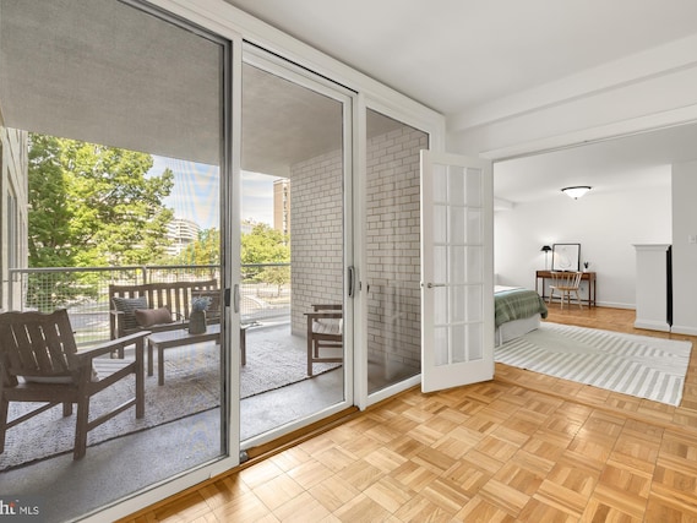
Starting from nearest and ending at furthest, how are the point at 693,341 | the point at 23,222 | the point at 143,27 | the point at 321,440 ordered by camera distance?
the point at 23,222 < the point at 143,27 < the point at 321,440 < the point at 693,341

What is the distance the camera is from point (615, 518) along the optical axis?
154cm

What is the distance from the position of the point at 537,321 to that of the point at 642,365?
165 centimetres

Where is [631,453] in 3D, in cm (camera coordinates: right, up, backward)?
(164, -111, -204)

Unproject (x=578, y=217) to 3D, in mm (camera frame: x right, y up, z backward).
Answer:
(5188, 994, -7941)

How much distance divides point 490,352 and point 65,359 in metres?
3.02

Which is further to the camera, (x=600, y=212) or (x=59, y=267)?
(x=600, y=212)

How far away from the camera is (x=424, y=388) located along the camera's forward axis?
9.51 ft

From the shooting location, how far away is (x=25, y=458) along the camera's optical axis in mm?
1377

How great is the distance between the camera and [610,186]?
22.4 ft

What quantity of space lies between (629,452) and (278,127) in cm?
303

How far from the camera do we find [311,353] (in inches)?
106

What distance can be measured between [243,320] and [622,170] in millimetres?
6316

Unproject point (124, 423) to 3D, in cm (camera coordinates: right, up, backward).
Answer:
(-100, -72, -159)

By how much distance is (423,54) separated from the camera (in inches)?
94.5

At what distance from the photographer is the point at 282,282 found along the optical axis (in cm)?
264

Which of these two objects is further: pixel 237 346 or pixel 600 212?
pixel 600 212

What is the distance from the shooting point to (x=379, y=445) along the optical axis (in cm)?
215

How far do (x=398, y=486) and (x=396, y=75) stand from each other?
2.68 meters

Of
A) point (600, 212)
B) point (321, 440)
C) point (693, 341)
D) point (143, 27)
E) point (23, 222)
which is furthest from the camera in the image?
point (600, 212)

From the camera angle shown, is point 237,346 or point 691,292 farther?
point 691,292

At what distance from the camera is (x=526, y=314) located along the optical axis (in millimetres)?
4818

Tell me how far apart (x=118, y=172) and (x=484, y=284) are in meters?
2.80
